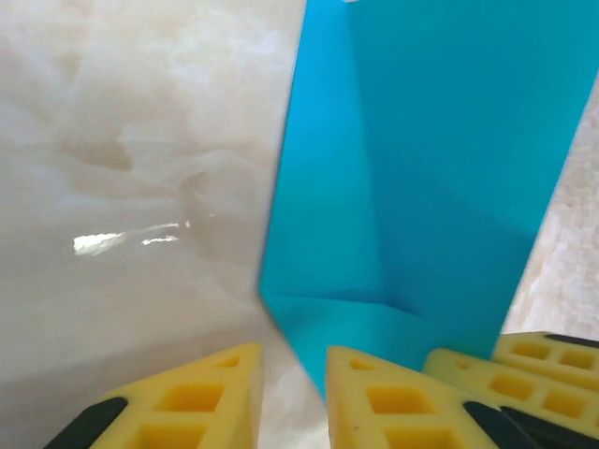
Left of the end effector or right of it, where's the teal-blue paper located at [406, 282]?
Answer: Right.
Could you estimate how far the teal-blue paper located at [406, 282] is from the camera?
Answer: 124 mm.
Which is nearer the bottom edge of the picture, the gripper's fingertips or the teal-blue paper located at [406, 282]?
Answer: The gripper's fingertips.
